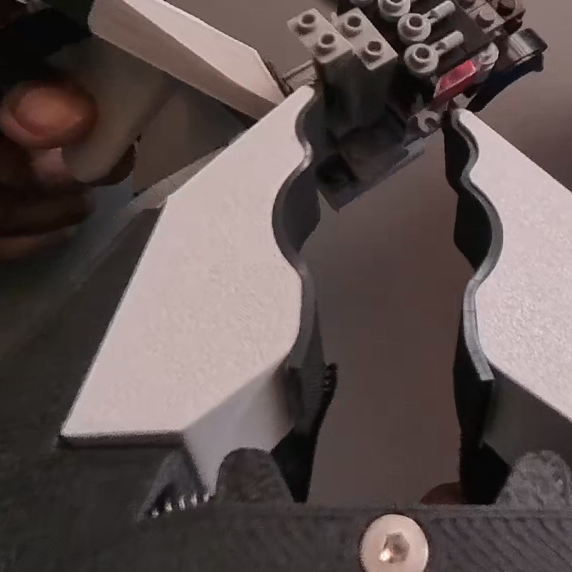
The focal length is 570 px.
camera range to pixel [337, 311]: 8.7 inches
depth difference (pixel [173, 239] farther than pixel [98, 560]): 1.4 inches
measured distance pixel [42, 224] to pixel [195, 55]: 4.3 inches
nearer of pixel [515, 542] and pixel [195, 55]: Pixel [515, 542]
